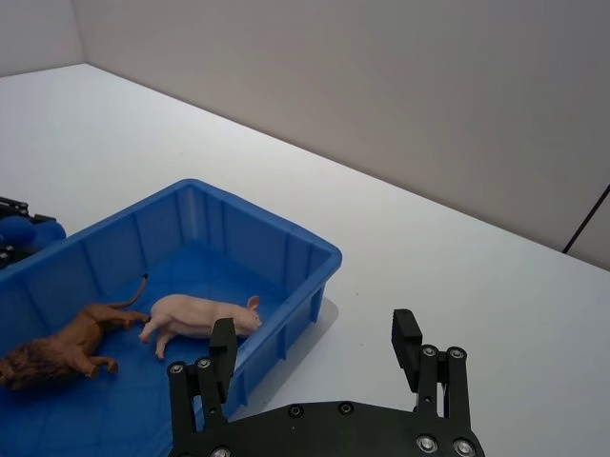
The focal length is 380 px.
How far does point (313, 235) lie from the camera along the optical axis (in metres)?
0.311

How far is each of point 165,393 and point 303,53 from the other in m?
0.458

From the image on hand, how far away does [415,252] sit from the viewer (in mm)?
426

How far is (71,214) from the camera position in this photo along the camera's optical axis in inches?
16.13

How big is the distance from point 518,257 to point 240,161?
384mm

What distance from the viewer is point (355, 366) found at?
30.3 cm

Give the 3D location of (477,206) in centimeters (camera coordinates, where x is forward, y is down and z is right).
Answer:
(50.5, -3.1, 23.0)

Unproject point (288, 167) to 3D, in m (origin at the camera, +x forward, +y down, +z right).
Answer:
(0.542, -0.090, -0.027)

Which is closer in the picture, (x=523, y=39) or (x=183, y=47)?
(x=523, y=39)

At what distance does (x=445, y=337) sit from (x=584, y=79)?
30.3cm

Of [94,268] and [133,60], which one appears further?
[133,60]

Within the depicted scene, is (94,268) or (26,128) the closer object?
(94,268)

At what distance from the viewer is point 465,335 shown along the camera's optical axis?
0.341 meters

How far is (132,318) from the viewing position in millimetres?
288

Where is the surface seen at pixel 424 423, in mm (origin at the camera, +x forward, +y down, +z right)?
(106, 55, 34)

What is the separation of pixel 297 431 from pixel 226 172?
442 millimetres

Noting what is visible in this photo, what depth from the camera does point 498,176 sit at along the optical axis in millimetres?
471

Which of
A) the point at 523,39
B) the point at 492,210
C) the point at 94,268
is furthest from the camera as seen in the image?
the point at 492,210

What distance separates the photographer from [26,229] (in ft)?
1.071

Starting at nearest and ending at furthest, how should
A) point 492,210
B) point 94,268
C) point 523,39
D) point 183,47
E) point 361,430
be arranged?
1. point 361,430
2. point 94,268
3. point 523,39
4. point 492,210
5. point 183,47

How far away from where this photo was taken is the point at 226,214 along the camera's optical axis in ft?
1.143

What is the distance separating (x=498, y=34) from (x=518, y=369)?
0.342 metres

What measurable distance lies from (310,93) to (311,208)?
191mm
